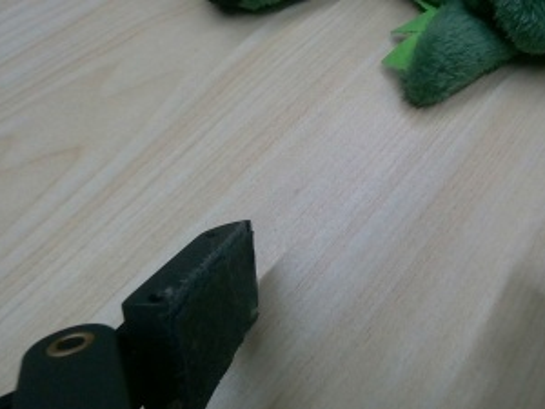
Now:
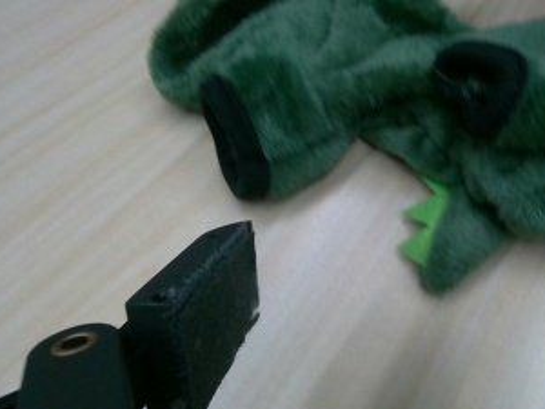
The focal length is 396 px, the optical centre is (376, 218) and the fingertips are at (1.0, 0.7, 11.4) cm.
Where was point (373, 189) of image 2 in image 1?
[363, 13]
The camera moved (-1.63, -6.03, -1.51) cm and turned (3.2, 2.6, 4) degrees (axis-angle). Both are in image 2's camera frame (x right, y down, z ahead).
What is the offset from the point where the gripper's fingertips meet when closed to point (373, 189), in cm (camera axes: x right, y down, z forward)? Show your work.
Same point in image 1: (363, 13)
Lens distortion: small
With the camera's turn undone = (363, 13) rotated by (-3.2, -2.6, -4) degrees = (332, 42)
Disparity in y = 42 - 189 = -147 px
Pixels from centre = 42 - 218 = -176 px
Depth = (focal length * move down - pixels from centre * move ahead) / disparity = (396 * (-6.03) - (-176) * (-1.51)) / (-147) = (-2387.88 - 265.76) / (-147) = -2653.64 / (-147) = 18.1 cm
Right of the camera = (x - centre x) * depth / focal length = (373 - 376) * 18.1 / 396 = -0.1 cm
Down from the camera = (y - centre y) * depth / focal length = (189 - 218) * 18.1 / 396 = -1.3 cm
From the fingertips = (right, down, depth) - fingertips = (-0.1, -1.3, 18.1) - (1.0, 0.7, 11.4) = (-1.1, -2.0, 6.7) cm
Between the fingers? no
